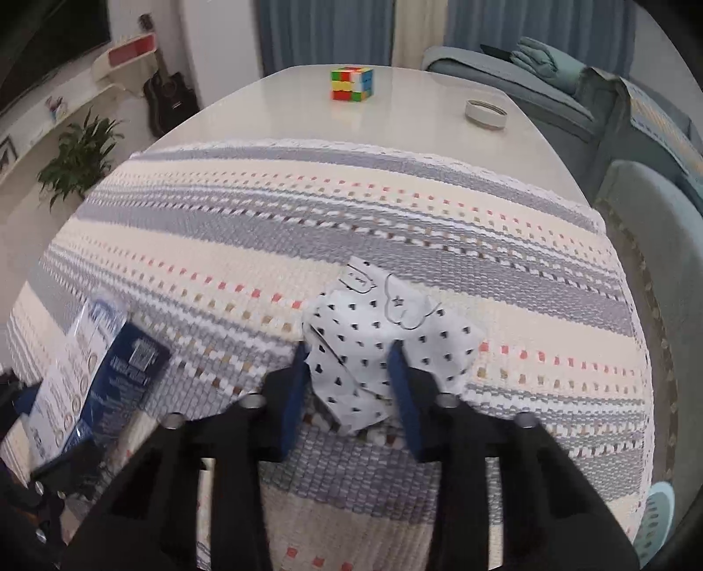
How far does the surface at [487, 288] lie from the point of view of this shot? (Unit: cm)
Approx. 15.3 cm
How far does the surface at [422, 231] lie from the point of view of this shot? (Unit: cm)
Approx. 18.2 cm
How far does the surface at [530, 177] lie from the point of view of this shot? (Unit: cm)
Approx. 24.4 cm
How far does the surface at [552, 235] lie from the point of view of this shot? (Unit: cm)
Approx. 18.4 cm
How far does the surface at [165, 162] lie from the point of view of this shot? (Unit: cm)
Approx. 27.1 cm
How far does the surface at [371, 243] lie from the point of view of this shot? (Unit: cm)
Approx. 17.4 cm
